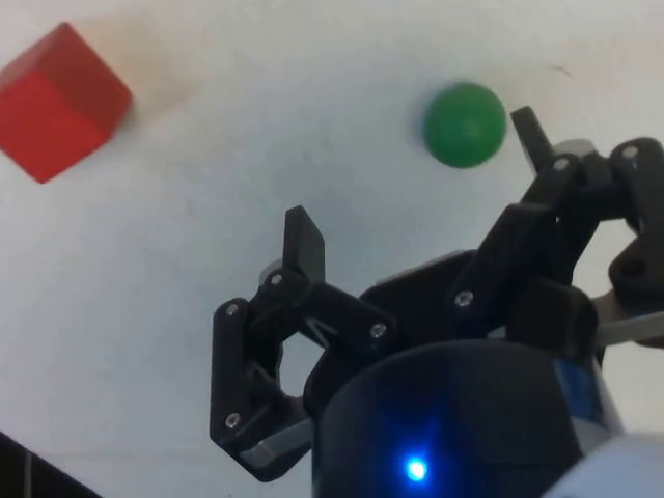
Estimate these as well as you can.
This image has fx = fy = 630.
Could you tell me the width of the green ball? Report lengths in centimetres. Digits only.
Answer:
4.1
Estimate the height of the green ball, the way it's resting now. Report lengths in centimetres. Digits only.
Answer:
3.8
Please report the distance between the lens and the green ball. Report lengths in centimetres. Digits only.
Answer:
31.4
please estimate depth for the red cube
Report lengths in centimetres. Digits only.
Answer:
29.4
